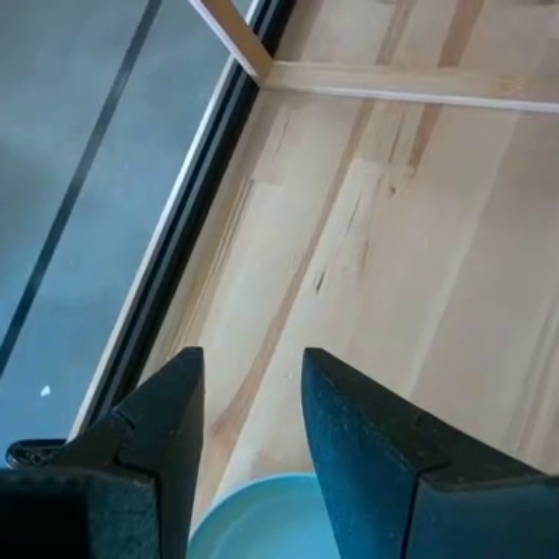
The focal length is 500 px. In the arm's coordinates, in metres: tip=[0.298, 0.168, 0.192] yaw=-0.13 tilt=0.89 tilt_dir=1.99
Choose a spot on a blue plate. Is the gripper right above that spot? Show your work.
Blue plate: pixel (266, 522)
Going straight down, the gripper lands at: (441, 434)
Error right in the image ≈ -0.104 m
Error up in the image ≈ -0.045 m
Image right, in the arm's axes = (cos(yaw), sin(yaw)) = (cos(-0.13), sin(-0.13)) = (0.992, -0.130)
Image up, in the arm's axes = (-sin(yaw), cos(yaw)) = (0.130, 0.992)
Move = error right × image right + error up × image up = -0.104 × (0.992, -0.130) + (-0.045) × (0.130, 0.992) = (-0.109, -0.031) m
New position = tip + move = (0.298, 0.168) + (-0.109, -0.031) = (0.189, 0.137) m
Distance to move = √((-0.109)² + (-0.031)²) = 0.113 m
Lined up (within 0.02 m)? 0.113 ≥ 0.02, so no
